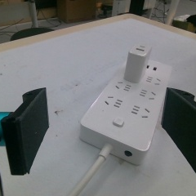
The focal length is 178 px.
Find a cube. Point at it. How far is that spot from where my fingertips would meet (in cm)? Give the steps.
Where the fingertips would meet: at (105, 101), depth ≈ 11.2 cm
Cube: at (137, 63), depth ≈ 26.9 cm
Ahead = object depth − fingertip depth = 26.9 − 11.2 = 15.7 cm
Right of the fingertips ≈ 6.2 cm
Down from the fingertips ≈ -5.5 cm
Distance = √(ahead² + right² + down²) = √(15.7² + 6.2² + (-5.5)²) = 17.8 cm
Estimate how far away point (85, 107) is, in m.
0.284
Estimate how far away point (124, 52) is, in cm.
43.8
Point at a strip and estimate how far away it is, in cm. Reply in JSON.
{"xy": [129, 113], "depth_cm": 23.5}
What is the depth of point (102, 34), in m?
0.521
